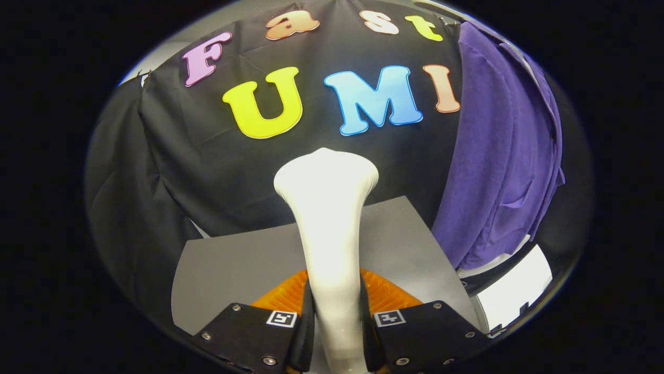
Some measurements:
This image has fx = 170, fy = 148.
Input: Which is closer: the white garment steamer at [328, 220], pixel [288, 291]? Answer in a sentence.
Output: Of the white garment steamer at [328, 220] and pixel [288, 291], the lower depth value goes to pixel [288, 291].
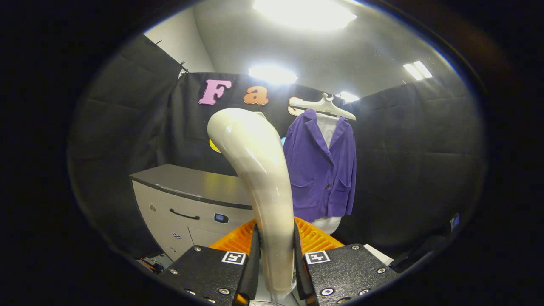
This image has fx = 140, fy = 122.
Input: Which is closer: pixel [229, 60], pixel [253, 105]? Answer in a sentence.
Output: Of pixel [229, 60] and pixel [253, 105], the lower depth value goes to pixel [253, 105].
